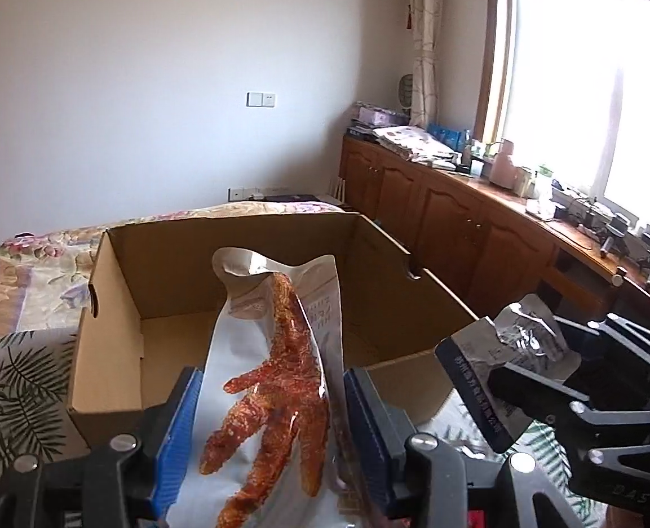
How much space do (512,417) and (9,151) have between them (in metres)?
2.180

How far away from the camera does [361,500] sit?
86 mm

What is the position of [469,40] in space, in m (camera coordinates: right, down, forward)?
(0.867, -1.265, 1.549)

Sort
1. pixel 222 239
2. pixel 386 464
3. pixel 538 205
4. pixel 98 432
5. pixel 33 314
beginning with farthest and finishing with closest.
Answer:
1. pixel 538 205
2. pixel 33 314
3. pixel 222 239
4. pixel 98 432
5. pixel 386 464

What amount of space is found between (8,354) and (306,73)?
2.048 metres

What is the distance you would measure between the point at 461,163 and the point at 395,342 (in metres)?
1.567

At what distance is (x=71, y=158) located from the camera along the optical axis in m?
1.449

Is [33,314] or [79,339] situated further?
[33,314]

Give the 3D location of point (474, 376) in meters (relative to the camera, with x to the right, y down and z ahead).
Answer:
(0.075, 0.053, 0.151)

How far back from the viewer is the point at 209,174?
6.293 feet

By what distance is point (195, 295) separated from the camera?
0.384m

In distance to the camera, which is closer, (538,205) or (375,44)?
(538,205)

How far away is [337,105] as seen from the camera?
206.0 centimetres

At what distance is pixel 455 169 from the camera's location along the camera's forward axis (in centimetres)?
162.7

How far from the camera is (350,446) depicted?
0.319ft

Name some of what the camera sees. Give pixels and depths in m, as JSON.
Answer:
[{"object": "open cardboard box", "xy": [111, 318], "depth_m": 0.253}, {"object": "white chicken-feet snack packet", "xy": [274, 420], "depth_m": 0.102}]

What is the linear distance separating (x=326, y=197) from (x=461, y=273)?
1110 mm

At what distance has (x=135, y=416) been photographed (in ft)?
0.480
